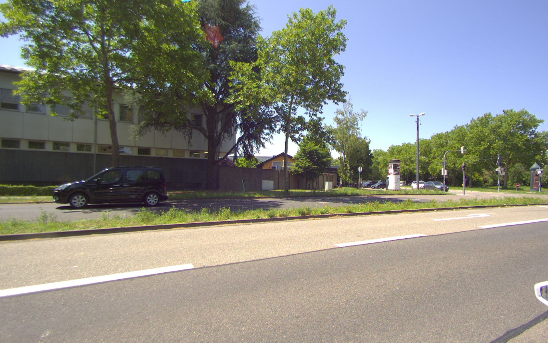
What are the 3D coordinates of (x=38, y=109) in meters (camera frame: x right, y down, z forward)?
(-19.24, -4.99, 22.75)

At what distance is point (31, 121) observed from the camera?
21111mm

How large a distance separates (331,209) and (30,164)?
76.7 feet

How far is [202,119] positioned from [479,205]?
75.2ft

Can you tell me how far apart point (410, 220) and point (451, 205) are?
6637 millimetres

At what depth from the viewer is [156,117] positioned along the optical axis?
2224 cm

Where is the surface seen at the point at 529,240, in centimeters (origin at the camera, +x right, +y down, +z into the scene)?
(608, 154, 673)

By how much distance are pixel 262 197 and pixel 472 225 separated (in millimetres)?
12189

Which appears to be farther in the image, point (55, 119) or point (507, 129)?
point (507, 129)

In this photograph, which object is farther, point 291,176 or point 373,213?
point 291,176

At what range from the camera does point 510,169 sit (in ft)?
251

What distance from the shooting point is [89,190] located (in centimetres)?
1174

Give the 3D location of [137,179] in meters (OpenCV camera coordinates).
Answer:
(-6.14, 0.24, 12.50)

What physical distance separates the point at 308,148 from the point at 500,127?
46787mm

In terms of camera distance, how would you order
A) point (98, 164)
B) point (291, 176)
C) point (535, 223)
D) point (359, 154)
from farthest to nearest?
point (359, 154)
point (291, 176)
point (98, 164)
point (535, 223)

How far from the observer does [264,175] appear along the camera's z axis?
108 feet

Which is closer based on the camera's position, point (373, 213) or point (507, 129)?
point (373, 213)

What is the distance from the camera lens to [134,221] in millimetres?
7733

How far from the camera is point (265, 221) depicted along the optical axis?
28.9 feet

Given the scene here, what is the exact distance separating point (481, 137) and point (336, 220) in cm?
7062

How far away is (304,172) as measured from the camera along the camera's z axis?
34585 mm

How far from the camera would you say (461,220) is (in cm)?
966

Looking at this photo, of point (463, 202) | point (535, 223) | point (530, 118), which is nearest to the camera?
point (535, 223)
